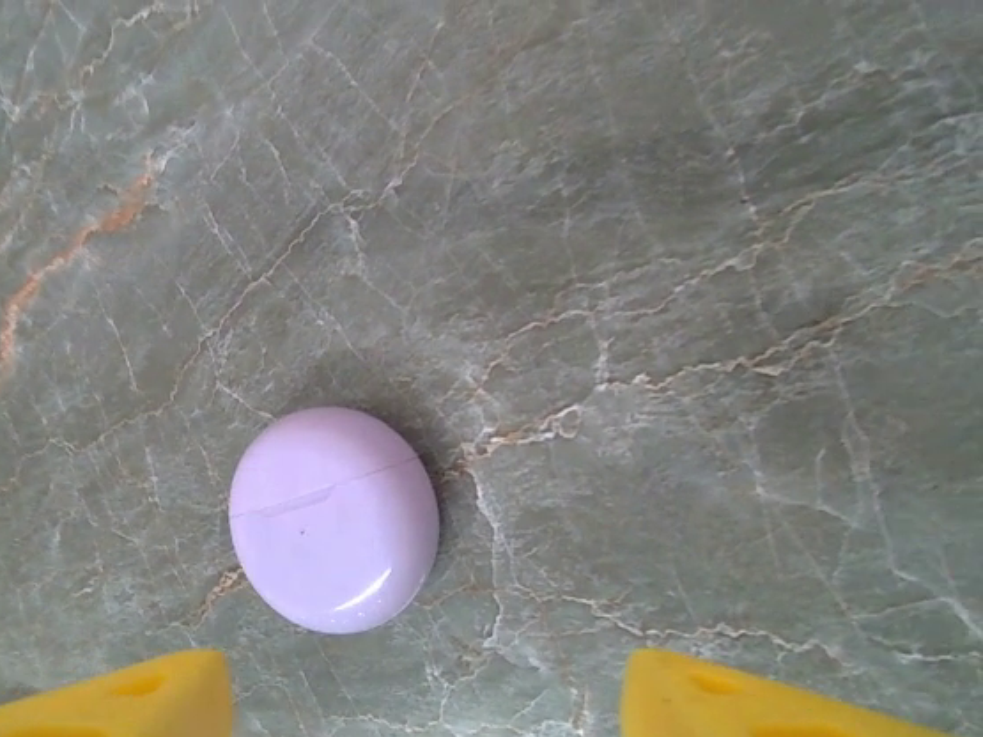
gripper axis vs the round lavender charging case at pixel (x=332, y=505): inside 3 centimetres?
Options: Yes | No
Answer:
Yes
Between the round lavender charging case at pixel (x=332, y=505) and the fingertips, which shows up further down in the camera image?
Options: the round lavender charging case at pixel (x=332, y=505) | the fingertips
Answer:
the fingertips
